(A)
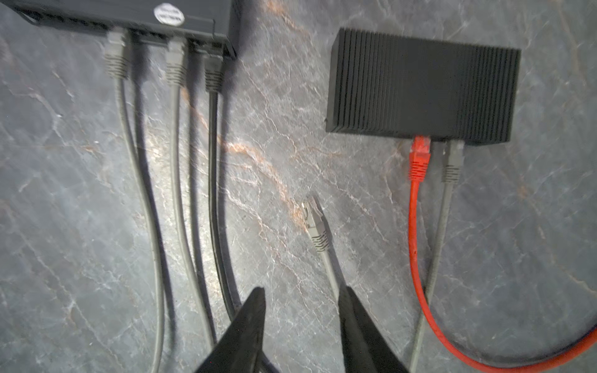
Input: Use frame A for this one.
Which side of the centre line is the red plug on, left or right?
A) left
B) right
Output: B)
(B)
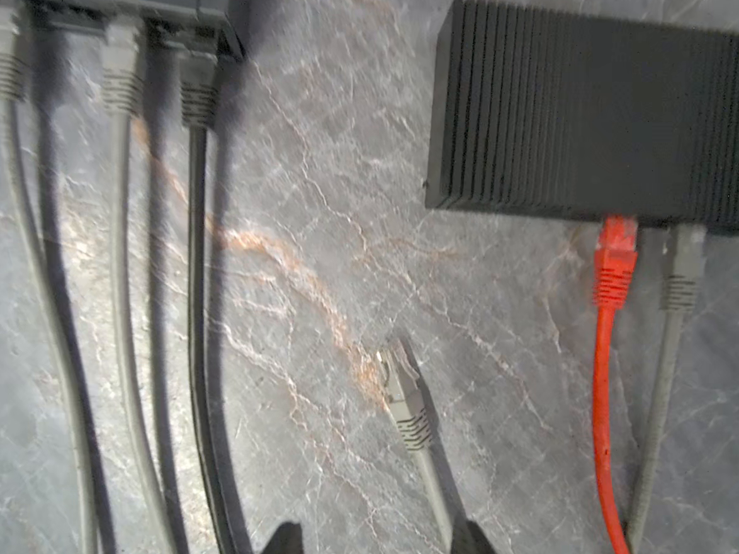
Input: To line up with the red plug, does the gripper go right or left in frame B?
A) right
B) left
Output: A)
